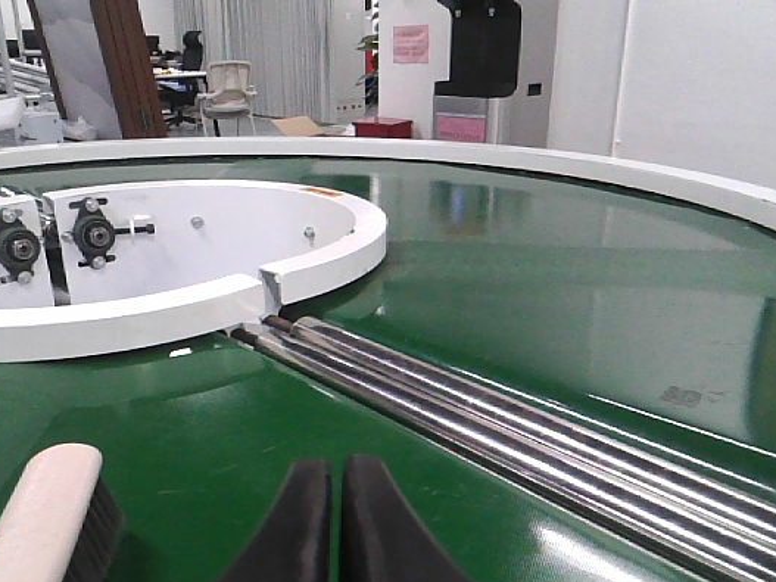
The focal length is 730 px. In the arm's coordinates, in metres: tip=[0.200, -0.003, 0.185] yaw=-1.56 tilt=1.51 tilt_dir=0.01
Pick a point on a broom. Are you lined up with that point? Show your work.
Broom: at (12, 576)
Where the gripper would land, going straight down: (335, 510)
Error right in the image ~ -0.122 m
Error up in the image ~ 0.117 m, after correcting for the viewing angle (in raw pixels, the point is below the landing spot)
Image right, in the arm's axes = (cos(yaw), sin(yaw)) = (cos(-1.56), sin(-1.56)) = (0.011, -1.000)
Image up, in the arm's axes = (-sin(yaw), cos(yaw)) = (1.000, 0.011)
Move = error right * image right + error up * image up = -0.122 * (0.011, -1.000) + 0.117 * (1.000, 0.011) = (0.116, 0.123) m
Goal = tip + move = (0.200, -0.003) + (0.116, 0.123) = (0.316, 0.120) m
Distance to move = sqrt(0.116**2 + 0.123**2) = 0.169 m
Lined up (within 0.02 m)? 0.169 >= 0.02, so no
